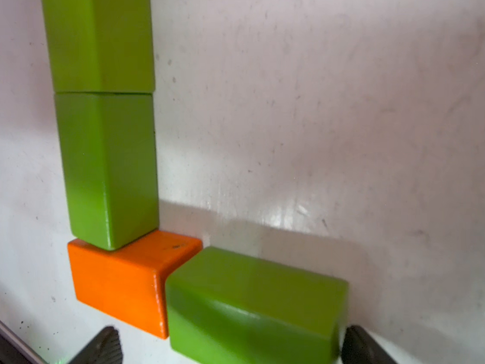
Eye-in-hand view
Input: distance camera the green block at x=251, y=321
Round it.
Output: 0.09 m
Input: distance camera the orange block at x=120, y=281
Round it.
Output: 0.13 m
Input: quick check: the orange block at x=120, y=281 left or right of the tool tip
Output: left
